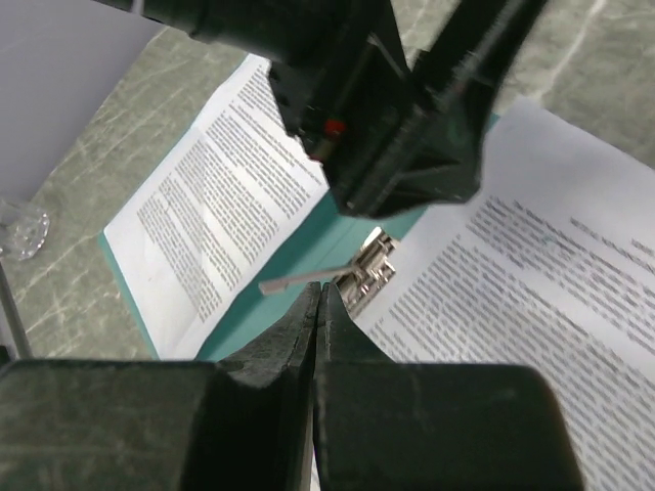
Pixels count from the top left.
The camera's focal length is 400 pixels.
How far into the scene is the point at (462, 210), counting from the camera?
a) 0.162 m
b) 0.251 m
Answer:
b
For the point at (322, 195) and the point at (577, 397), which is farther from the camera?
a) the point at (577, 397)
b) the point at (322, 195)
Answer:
b
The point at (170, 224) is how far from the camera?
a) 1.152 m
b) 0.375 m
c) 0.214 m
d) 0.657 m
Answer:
b
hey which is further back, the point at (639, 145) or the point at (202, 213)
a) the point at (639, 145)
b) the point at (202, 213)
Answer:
b
